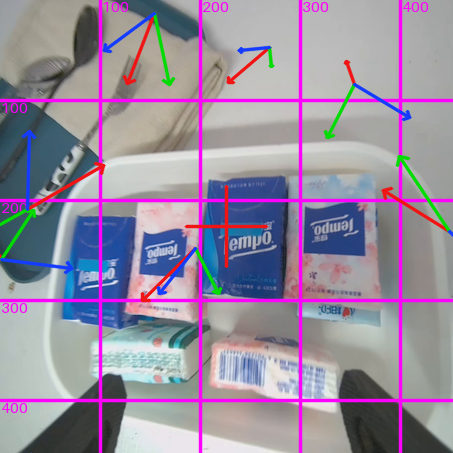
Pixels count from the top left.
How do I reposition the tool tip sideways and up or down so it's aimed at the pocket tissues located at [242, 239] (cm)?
1.5 centimetres right / 1.4 centimetres up

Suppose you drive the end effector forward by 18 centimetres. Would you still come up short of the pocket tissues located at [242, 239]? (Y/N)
N

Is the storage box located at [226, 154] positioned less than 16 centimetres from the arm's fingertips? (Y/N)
Y

